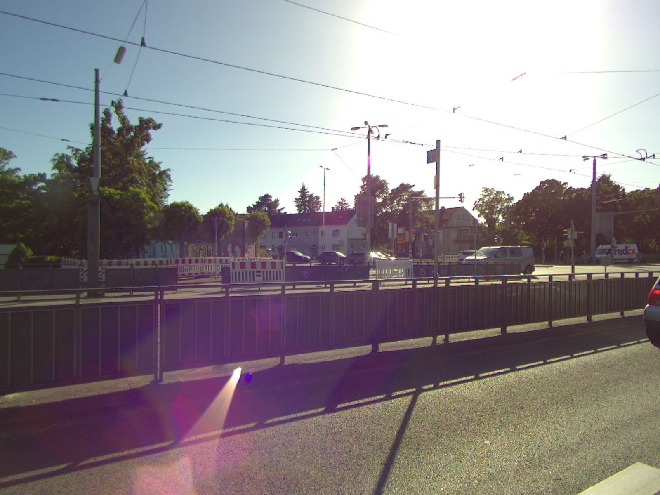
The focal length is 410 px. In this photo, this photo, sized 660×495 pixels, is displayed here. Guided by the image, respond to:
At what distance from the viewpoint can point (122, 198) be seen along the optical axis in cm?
2050

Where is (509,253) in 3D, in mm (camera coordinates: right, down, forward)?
(11353, 365, 26127)

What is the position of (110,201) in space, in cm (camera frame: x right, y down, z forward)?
(-1138, -226, 2071)

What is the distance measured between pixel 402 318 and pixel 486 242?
255ft

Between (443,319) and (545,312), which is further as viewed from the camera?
(545,312)

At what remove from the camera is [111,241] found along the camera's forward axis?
20.6m

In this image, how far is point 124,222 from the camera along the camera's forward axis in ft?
69.0

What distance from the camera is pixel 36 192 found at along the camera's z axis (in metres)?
36.3

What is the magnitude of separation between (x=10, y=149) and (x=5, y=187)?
4344 millimetres

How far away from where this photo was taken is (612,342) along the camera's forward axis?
6841 millimetres

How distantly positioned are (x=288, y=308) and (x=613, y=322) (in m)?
7.37

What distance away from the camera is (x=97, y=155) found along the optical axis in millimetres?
25043

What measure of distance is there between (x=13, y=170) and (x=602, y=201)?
7379 centimetres

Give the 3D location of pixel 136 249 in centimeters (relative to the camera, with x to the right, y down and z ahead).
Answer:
(-1044, 11, 2162)

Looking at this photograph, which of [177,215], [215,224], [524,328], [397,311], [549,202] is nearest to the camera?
[397,311]

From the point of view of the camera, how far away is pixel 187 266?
23.7m

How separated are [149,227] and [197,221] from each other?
2686mm

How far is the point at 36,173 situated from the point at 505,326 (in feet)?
146

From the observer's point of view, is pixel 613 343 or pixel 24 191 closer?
pixel 613 343

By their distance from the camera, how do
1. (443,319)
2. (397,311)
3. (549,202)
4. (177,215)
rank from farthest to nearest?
(549,202) > (177,215) > (443,319) > (397,311)

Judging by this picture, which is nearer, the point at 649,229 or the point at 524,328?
the point at 524,328

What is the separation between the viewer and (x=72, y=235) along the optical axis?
66.7 ft

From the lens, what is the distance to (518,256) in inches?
1038
